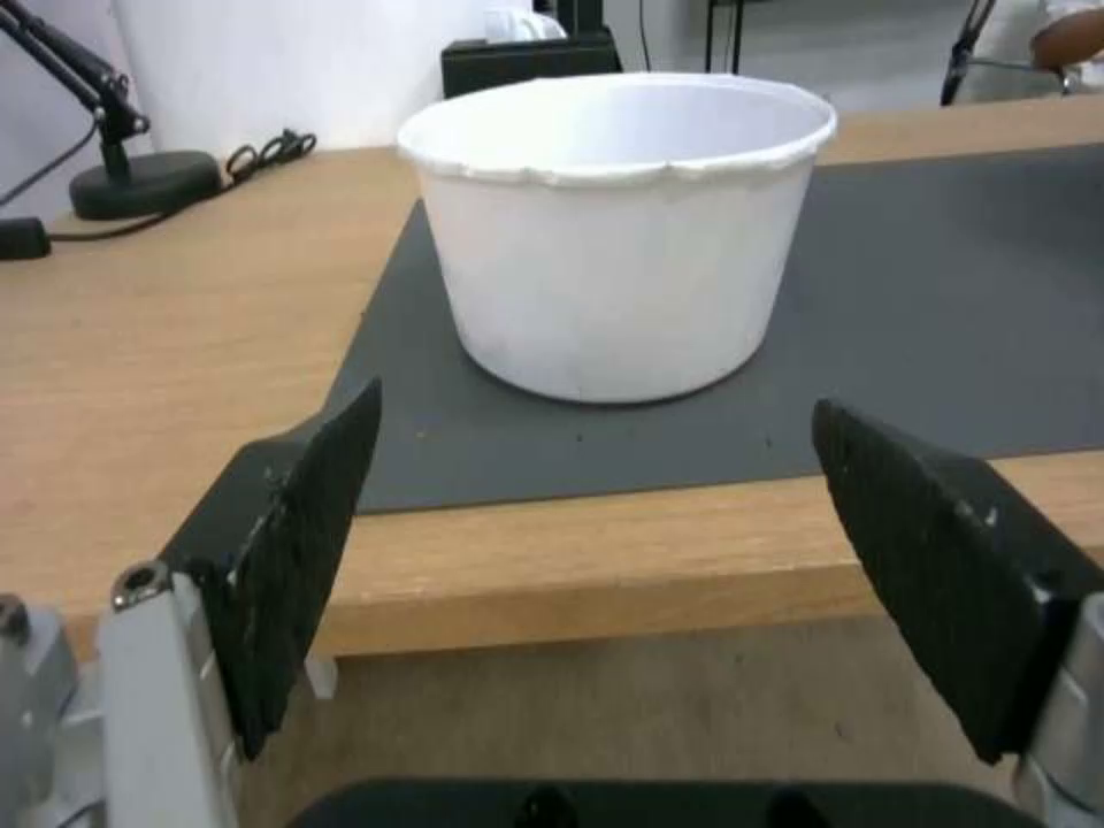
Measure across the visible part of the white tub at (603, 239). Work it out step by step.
Real span ≈ 17.6 cm
Edge pixels: (437, 249), (793, 229)
Span in the image = √((793 - 437)² + (249 - 229)²) = 357 px
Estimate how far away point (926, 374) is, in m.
0.293
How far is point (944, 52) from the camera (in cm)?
284.5
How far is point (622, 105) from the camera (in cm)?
40.3
